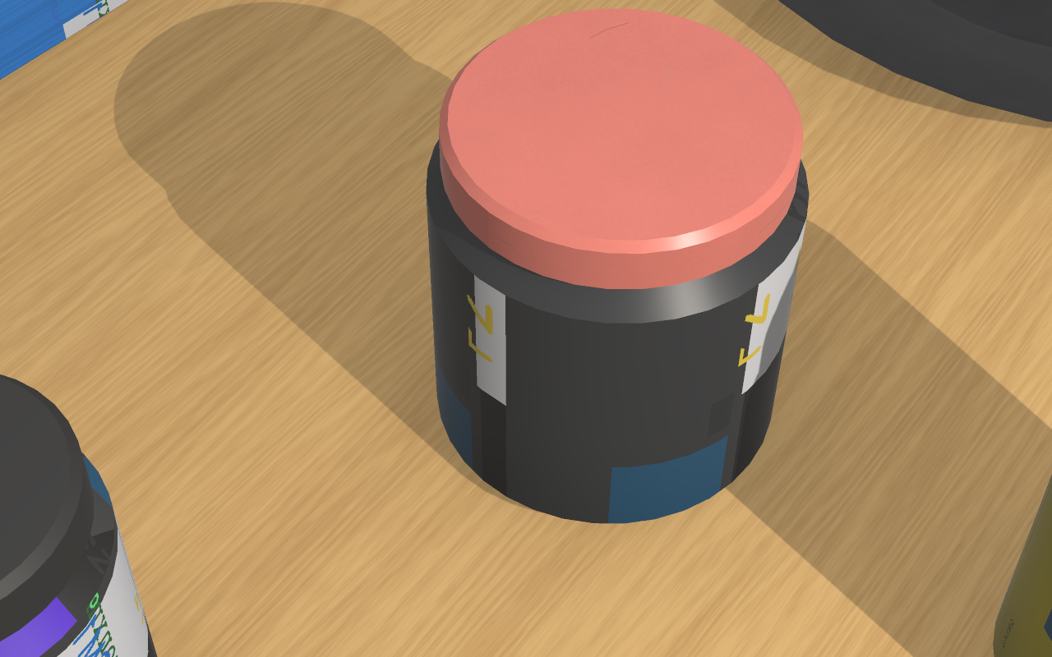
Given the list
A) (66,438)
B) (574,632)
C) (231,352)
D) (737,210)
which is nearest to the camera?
(66,438)

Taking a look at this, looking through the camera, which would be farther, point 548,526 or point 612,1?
point 612,1

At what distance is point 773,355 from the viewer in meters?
0.42

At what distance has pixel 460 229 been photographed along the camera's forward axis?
38.8 cm

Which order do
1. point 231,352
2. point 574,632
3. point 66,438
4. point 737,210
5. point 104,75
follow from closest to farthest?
point 66,438
point 737,210
point 574,632
point 231,352
point 104,75

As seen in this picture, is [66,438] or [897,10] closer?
[66,438]

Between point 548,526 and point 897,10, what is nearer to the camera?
point 548,526

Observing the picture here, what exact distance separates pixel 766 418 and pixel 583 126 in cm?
9.8

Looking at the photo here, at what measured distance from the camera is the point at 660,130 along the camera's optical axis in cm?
38.6

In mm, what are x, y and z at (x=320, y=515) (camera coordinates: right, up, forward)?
(-52, -47, 439)

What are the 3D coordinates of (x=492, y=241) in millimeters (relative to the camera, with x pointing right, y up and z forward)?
(-7, 19, 376)

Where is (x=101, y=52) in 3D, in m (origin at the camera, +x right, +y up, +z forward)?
(-0.138, 0.090, 0.560)

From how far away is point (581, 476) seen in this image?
417mm

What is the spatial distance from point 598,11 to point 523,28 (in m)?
0.02

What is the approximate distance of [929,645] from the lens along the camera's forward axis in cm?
41.4

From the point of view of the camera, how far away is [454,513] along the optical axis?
1.441ft

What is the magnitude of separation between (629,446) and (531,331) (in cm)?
4.3

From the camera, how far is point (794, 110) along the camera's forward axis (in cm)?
39.1

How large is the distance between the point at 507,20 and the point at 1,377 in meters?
0.28

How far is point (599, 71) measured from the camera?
1.309 feet

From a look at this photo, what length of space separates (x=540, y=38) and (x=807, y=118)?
158 mm

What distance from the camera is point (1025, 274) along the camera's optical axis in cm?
49.6

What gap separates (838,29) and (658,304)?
0.651 ft
